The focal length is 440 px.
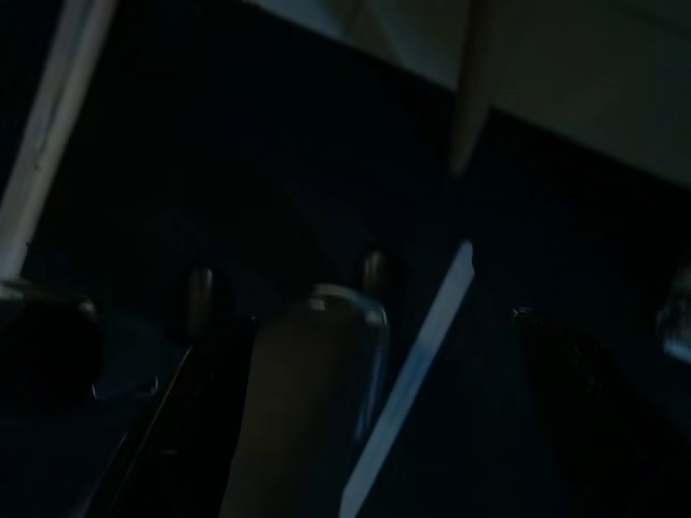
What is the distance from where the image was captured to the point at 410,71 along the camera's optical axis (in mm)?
584

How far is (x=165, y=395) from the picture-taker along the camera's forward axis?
0.076 meters

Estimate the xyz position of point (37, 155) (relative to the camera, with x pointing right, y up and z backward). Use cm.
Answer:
(-46.1, 15.1, -64.4)

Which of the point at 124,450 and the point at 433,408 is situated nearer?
the point at 124,450

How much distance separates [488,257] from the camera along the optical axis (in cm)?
59.3

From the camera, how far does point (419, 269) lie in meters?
0.602

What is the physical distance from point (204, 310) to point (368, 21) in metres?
0.466

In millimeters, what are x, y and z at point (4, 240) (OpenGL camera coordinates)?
(-519, 26, -658)

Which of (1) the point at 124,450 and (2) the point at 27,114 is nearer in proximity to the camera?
(1) the point at 124,450

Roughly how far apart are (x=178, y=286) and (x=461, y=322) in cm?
40.8

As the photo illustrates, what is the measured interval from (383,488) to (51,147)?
2.297 ft

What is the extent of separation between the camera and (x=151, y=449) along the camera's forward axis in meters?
0.065

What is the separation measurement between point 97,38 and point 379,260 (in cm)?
51.9

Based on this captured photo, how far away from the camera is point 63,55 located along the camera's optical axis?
0.630 meters

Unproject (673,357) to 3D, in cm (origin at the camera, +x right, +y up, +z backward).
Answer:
(43.0, -13.2, -57.1)

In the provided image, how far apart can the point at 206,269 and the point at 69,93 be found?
0.328 m

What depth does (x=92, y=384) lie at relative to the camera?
323 millimetres

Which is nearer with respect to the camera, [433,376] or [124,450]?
[124,450]

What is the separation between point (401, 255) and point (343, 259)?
0.080 meters

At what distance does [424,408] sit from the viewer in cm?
60.9

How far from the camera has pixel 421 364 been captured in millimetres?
606
